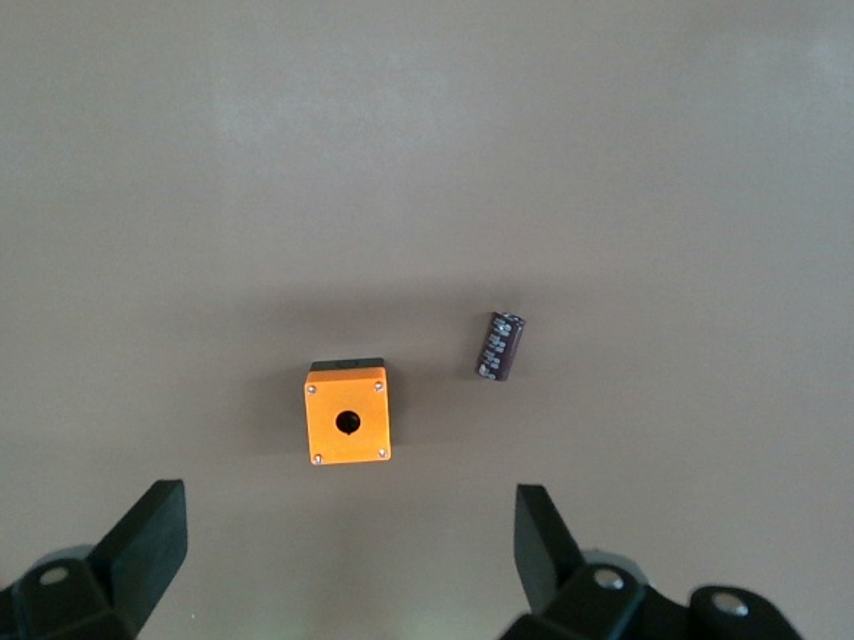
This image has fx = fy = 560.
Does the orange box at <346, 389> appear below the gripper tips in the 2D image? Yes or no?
no

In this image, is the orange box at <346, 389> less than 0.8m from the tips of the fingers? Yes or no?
yes

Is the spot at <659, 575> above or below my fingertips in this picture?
below

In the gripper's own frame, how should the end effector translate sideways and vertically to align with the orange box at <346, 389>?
left: 0.027m, down: 0.061m

